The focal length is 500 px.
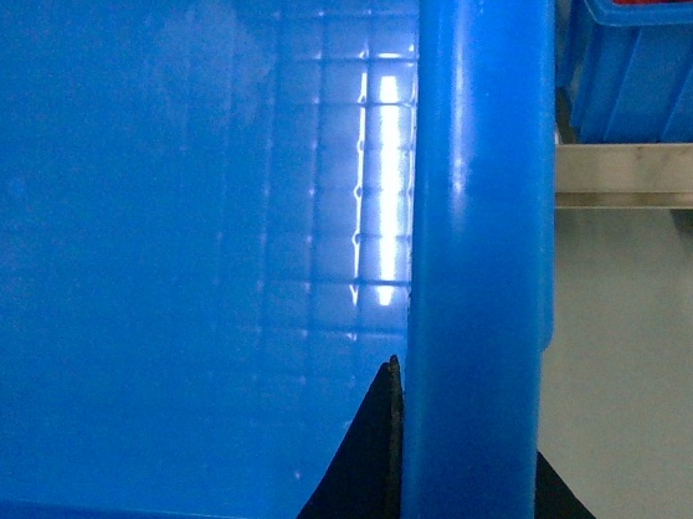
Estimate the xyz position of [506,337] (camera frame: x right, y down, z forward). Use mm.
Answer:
(20, 10, 62)

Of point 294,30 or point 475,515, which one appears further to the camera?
point 294,30

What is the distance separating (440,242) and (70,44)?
24.8 centimetres

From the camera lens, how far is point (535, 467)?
6.4 centimetres

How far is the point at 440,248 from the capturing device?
64 millimetres

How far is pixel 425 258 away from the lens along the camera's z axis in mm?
64

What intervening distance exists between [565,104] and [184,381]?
0.590 metres

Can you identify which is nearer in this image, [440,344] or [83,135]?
[440,344]

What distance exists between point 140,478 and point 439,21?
0.678 ft

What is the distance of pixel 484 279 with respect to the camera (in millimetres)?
63

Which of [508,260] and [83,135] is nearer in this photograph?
[508,260]

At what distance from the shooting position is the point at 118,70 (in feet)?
0.769

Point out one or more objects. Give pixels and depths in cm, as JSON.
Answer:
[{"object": "metal rail", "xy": [657, 178], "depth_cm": 59.9}]

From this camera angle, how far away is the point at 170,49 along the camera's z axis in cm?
22.9

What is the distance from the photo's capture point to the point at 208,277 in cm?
22.8

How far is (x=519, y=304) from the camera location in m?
0.062

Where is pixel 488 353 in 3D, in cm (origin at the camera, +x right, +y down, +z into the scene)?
(1.8, 1.2, 6.2)

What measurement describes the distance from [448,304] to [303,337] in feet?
0.545
